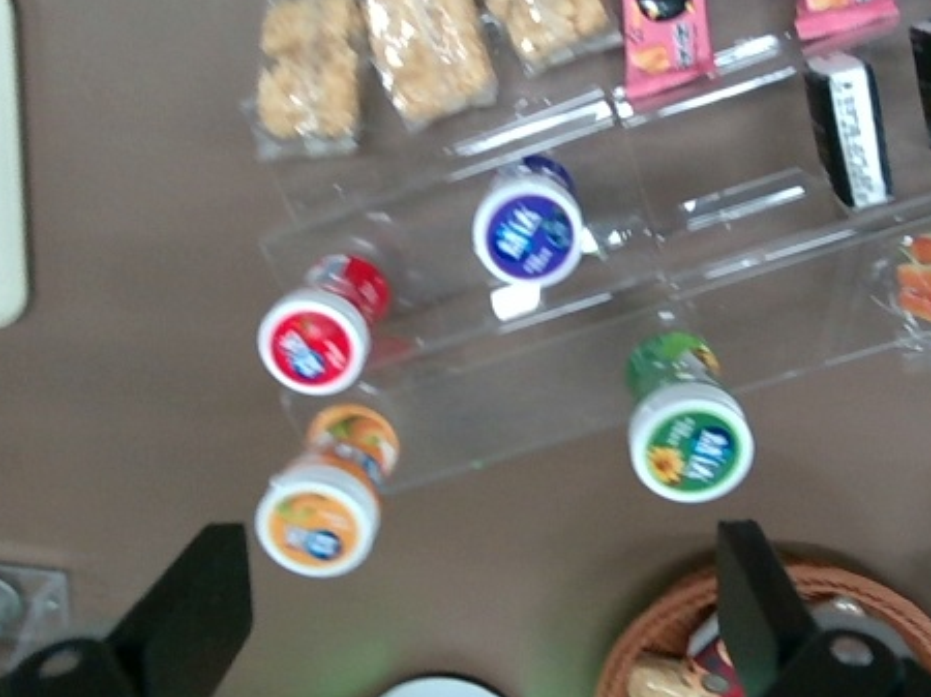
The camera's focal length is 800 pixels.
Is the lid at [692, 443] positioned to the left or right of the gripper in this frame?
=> right
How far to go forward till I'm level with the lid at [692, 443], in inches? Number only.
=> 8.0
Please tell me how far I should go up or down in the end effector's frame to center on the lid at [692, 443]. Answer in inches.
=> down 2.3
